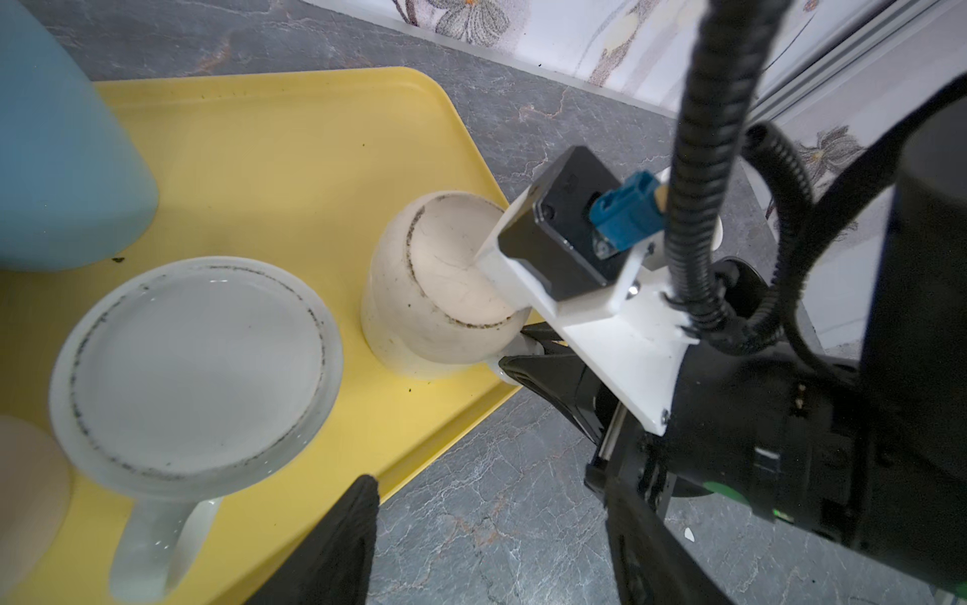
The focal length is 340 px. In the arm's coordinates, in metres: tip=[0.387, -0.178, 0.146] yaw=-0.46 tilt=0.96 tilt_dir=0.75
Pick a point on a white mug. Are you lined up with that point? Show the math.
White mug: at (196, 376)
Going straight down, the gripper lands at: (393, 473)
Offset right in the picture ≈ -0.086 m
Offset up in the picture ≈ 0.033 m
Picture right, in the arm's axes = (cos(yaw), sin(yaw)) = (cos(-0.46), sin(-0.46)) = (0.896, -0.444)
Picture up, in the arm's axes = (-sin(yaw), cos(yaw)) = (0.444, 0.896)
Move = offset right × picture right + offset up × picture up = -0.086 × (0.896, -0.444) + 0.033 × (0.444, 0.896) = (-0.062, 0.068) m
Goal = tip + move = (0.387, -0.178) + (-0.062, 0.068) = (0.325, -0.110) m
Distance to move = √((-0.062)² + 0.068²) = 0.092 m
Lined up (within 0.02 m)? 0.092 ≥ 0.02, so no
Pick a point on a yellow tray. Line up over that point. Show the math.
Yellow tray: at (287, 160)
Going straight down, the gripper lands at: (393, 473)
Offset right in the picture ≈ -0.093 m
Offset up in the picture ≈ 0.186 m
Picture right, in the arm's axes = (cos(yaw), sin(yaw)) = (cos(-0.46), sin(-0.46)) = (0.896, -0.444)
Picture up, in the arm's axes = (-sin(yaw), cos(yaw)) = (0.444, 0.896)
Move = offset right × picture right + offset up × picture up = -0.093 × (0.896, -0.444) + 0.186 × (0.444, 0.896) = (-0.001, 0.208) m
Goal = tip + move = (0.387, -0.178) + (-0.001, 0.208) = (0.386, 0.030) m
Distance to move = √((-0.001)² + 0.208²) = 0.208 m
Lined up before moving (within 0.02 m)? 0.208 ≥ 0.02, so no
